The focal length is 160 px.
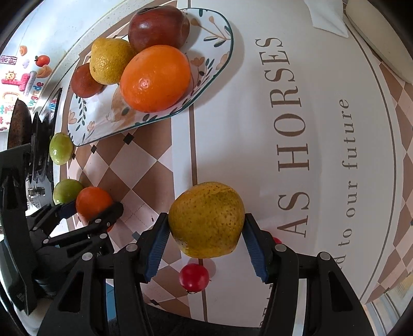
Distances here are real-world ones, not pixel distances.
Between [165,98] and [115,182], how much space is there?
5.24 inches

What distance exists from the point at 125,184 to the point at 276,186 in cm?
16.3

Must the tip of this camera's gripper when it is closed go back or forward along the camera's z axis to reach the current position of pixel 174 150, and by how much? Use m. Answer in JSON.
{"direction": "forward", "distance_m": 0.022}

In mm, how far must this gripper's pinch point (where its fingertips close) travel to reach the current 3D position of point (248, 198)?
40

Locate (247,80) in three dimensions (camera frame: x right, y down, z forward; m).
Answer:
(0.038, -0.088, 0.125)

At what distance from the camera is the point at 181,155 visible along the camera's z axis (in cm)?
14.9

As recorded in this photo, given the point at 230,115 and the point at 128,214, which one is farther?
the point at 128,214

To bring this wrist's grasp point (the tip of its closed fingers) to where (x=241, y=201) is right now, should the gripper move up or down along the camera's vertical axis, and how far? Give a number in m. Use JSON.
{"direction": "up", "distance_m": 0.019}

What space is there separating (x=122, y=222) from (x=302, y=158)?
0.705 ft

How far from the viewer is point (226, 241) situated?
0.093m

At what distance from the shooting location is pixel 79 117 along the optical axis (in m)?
0.193

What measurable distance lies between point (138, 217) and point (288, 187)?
0.162 metres

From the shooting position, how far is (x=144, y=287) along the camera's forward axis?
0.184 meters

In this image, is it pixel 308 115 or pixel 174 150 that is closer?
pixel 308 115

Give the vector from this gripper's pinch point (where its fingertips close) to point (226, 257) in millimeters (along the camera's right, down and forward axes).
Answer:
(20, 43, 11)

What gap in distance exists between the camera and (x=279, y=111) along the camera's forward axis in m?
0.118

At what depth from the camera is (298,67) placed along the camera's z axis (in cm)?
10.7

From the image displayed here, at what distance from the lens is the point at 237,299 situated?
0.139m

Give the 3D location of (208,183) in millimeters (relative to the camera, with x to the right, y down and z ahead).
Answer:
(2, 5, 109)

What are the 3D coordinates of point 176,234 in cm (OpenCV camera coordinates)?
(-1.9, 3.8, 9.9)

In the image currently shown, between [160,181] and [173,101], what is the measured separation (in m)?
0.080

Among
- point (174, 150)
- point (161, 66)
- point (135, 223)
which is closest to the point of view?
point (161, 66)

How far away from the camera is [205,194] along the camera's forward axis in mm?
98

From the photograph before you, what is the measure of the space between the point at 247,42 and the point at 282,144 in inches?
4.51

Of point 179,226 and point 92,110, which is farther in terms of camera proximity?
point 92,110

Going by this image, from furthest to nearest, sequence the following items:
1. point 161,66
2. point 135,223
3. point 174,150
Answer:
point 135,223 > point 174,150 > point 161,66

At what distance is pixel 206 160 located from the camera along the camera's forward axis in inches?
5.58
